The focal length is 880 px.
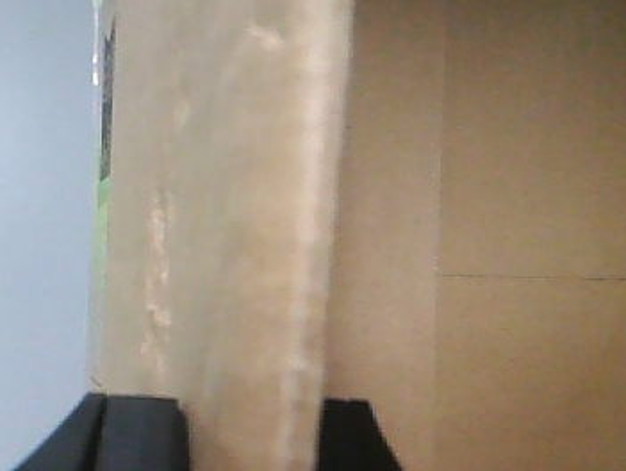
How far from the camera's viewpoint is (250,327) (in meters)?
0.09

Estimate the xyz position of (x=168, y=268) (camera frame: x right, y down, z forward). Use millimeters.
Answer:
(-22, 5, 132)

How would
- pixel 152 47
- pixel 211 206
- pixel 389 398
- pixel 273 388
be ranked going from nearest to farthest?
1. pixel 273 388
2. pixel 211 206
3. pixel 152 47
4. pixel 389 398

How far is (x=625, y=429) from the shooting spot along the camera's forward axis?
38.7 centimetres

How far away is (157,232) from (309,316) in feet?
0.22

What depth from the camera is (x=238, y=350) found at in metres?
0.09

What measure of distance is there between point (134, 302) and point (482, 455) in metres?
0.23

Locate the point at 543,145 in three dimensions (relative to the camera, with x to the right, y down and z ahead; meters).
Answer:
(0.095, -0.037, 0.385)

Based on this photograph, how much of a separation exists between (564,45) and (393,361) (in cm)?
15.4

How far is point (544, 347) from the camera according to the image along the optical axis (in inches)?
14.75

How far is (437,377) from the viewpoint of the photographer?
35.9 cm

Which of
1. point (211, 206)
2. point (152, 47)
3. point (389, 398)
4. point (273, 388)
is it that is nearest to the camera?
point (273, 388)

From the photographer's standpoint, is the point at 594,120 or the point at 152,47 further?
the point at 594,120

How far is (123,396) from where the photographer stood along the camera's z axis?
108 mm

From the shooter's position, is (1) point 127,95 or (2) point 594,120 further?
(2) point 594,120

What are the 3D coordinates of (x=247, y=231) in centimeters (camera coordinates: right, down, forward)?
(-0.7, 0.0, 8.8)

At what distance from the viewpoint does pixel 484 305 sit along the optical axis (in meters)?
0.37

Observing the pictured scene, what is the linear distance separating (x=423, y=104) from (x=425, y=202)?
0.04 metres

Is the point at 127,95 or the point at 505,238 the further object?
the point at 505,238

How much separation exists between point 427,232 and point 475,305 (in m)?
0.04

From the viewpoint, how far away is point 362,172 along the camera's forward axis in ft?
1.15

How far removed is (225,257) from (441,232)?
27.6 centimetres

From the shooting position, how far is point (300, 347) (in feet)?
0.27
